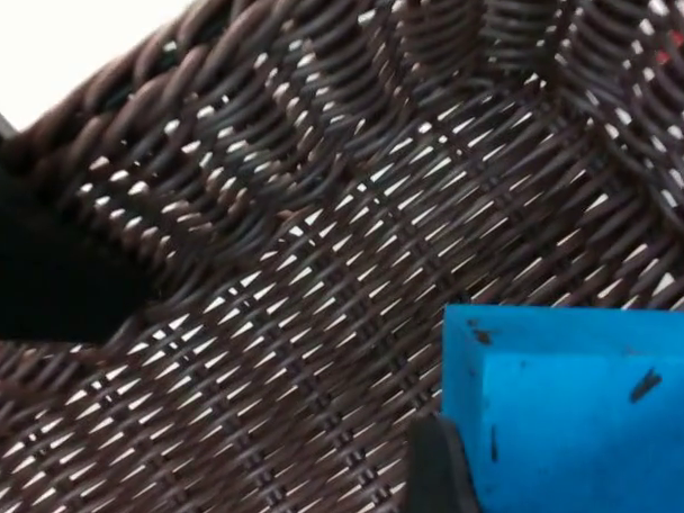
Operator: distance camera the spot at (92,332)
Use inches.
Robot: approximately 7 in
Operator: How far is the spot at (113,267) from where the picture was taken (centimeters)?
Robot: approximately 17 cm
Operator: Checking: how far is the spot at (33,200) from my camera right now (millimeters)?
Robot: approximately 149 mm
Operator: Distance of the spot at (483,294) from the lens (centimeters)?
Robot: approximately 23 cm
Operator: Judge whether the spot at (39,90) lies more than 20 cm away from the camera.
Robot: yes
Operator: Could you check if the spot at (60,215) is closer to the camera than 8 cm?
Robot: no
